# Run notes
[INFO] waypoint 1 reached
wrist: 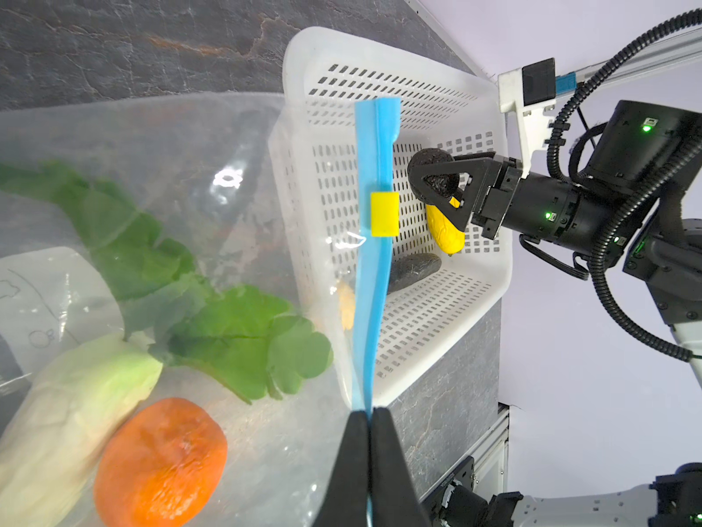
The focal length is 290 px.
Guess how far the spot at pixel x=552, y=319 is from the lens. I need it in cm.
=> 67.1 centimeters
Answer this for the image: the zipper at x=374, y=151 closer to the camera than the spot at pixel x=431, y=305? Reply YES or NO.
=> YES
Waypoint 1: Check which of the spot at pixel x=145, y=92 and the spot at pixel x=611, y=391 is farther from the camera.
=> The spot at pixel x=611, y=391
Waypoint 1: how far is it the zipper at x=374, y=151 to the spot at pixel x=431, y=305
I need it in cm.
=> 31.8 centimeters
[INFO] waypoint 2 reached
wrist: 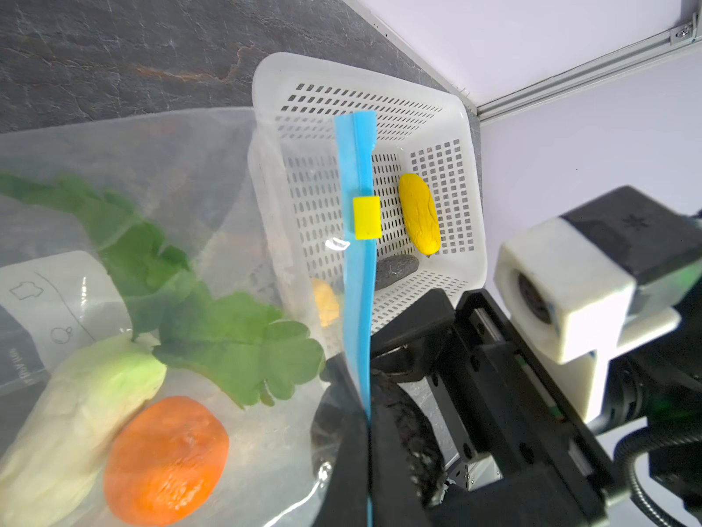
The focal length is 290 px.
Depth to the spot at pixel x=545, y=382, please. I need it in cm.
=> 13.2 centimeters
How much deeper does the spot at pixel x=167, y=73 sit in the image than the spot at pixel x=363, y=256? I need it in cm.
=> 16.6 centimeters
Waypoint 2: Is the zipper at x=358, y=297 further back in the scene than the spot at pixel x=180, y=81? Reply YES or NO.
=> NO
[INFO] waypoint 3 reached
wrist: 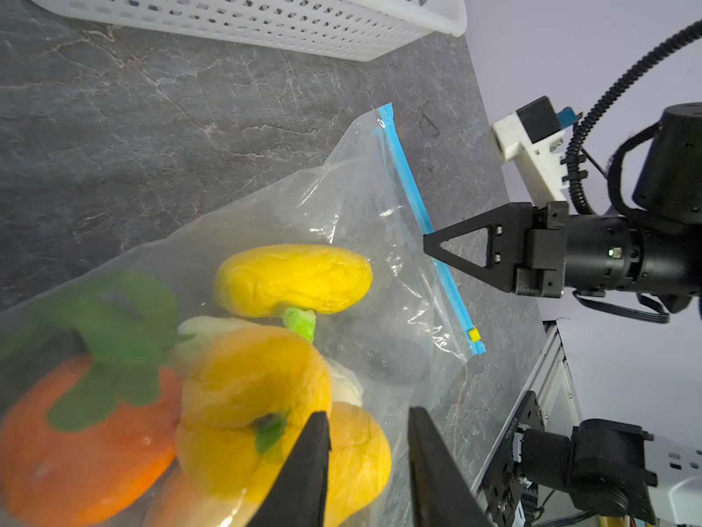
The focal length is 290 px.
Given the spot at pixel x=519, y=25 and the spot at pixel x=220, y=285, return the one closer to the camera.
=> The spot at pixel x=220, y=285
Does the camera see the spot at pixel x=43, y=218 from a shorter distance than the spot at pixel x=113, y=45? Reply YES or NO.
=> YES
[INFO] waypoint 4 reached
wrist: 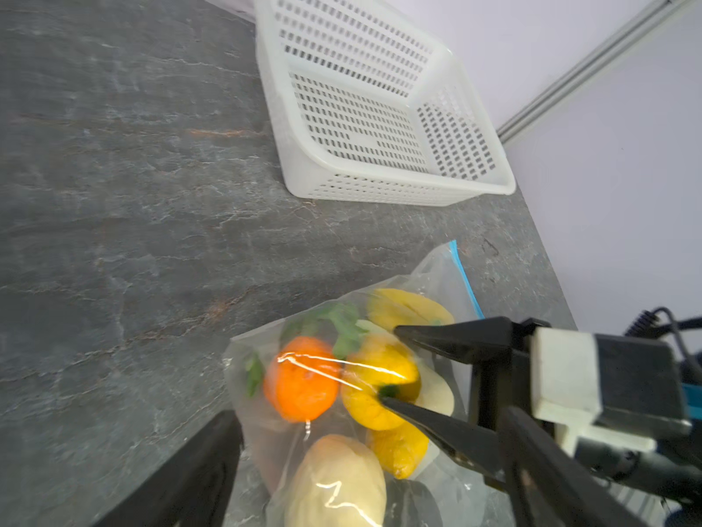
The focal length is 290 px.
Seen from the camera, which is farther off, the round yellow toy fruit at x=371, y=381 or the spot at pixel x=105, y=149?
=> The spot at pixel x=105, y=149
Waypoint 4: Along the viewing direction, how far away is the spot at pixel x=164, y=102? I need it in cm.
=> 29.1 centimeters
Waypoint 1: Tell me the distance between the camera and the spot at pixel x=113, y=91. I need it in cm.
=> 20.5 centimeters
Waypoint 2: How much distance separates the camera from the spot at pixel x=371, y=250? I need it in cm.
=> 9.3 centimeters
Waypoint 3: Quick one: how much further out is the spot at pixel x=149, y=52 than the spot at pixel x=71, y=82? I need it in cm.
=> 2.7 centimeters
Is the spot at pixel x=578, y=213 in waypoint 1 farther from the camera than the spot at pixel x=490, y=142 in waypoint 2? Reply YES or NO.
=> NO
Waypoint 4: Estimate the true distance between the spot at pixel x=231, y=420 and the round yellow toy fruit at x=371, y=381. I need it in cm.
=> 12.7 centimeters
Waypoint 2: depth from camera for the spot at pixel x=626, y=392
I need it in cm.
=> 14.6 centimeters
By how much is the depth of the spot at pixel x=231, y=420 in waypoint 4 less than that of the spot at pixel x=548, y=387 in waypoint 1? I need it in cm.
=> 59.3 centimeters
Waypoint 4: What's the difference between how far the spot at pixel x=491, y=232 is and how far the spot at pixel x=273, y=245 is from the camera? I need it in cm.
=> 24.6 centimeters
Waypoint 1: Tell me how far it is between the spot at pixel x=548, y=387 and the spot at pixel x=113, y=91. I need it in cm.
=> 88.5 centimeters
